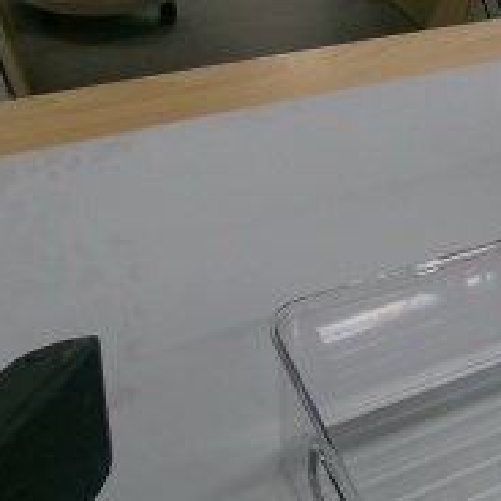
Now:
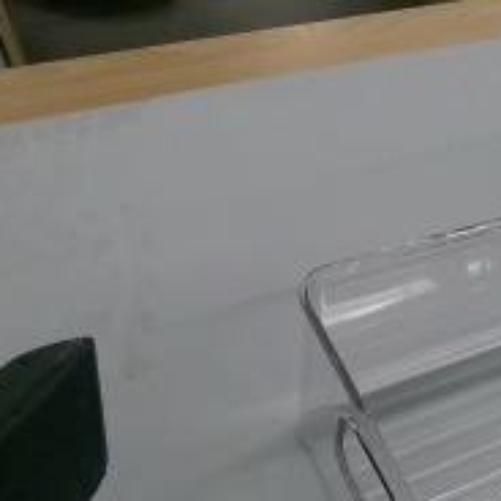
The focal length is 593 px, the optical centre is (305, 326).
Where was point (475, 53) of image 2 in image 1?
[459, 79]
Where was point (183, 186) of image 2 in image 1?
[171, 215]
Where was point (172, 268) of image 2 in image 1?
[159, 297]
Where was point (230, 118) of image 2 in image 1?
[217, 147]
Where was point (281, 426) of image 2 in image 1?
[263, 453]
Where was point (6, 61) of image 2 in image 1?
[9, 89]
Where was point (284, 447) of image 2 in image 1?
[265, 474]
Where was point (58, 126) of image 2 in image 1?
[50, 158]
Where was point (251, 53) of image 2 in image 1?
[241, 82]
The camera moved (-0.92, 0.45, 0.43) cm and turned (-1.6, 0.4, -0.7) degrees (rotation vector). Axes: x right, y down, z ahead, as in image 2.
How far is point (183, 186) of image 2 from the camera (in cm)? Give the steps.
Same point in image 1: (171, 215)
Lens distortion: small
Without the rotation = (171, 215) rotated by (1.6, -0.4, 0.7) degrees = (167, 196)
Disparity in x = 167 - 183 = -16 px
Pixels from centre = 167 - 305 = -138 px
Depth = (focal length × move right - pixels from centre × move ahead) / disparity = (593 × (-0.92) - (-138) × 0.43) / (-16) = (-545.56 - (-59.34)) / (-16) = -486.22 / (-16) = 30.4 cm
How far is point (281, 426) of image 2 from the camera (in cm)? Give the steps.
Same point in image 1: (263, 453)
Lens distortion: small
Without the rotation = (263, 453) rotated by (1.6, -0.4, 0.7) degrees = (258, 435)
Disparity in x = 258 - 281 = -23 px
Pixels from centre = 258 - 305 = -47 px
Depth = (focal length × move right - pixels from centre × move ahead) / disparity = (593 × (-0.92) - (-47) × 0.43) / (-23) = (-545.56 - (-20.21)) / (-23) = -525.35 / (-23) = 22.8 cm
